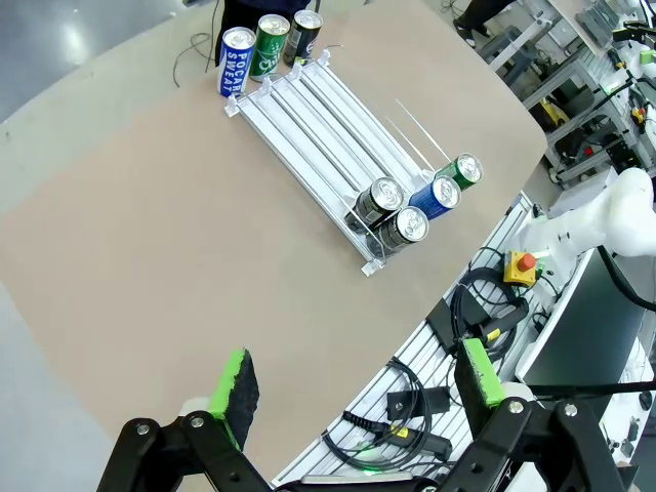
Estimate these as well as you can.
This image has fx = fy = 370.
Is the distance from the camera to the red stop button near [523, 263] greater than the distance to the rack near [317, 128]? yes
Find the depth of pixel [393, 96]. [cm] approximately 72.9 centimetres
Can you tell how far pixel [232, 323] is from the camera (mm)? approximately 526 millimetres
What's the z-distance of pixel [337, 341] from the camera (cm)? approximately 56.9 centimetres
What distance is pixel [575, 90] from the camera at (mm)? approximately 2075 millimetres
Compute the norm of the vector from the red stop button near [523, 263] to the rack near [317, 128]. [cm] approximately 57.5 centimetres
